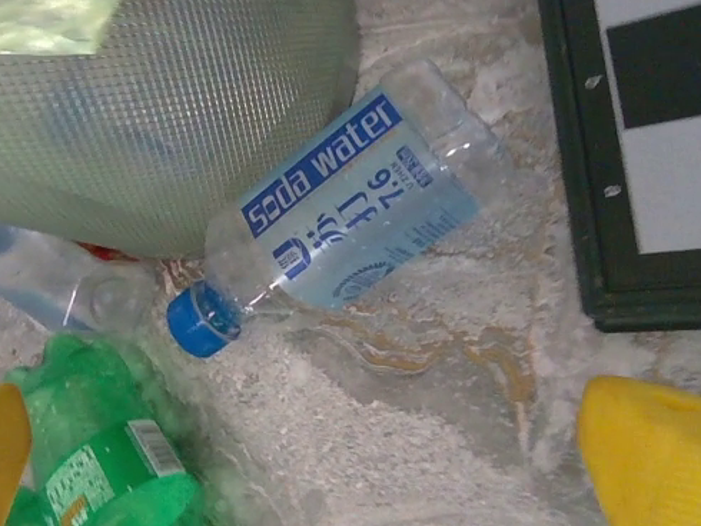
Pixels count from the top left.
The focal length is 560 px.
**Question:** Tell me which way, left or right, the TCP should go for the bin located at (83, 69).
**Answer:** left

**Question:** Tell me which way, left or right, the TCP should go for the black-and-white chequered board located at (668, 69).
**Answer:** right

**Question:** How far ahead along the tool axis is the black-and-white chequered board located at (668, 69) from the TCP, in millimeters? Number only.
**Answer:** 109

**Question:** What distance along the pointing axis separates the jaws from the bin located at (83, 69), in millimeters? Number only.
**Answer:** 126

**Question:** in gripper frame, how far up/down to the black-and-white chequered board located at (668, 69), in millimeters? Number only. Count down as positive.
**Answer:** -33

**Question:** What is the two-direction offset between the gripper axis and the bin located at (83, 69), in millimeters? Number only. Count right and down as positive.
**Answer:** [-75, -30]

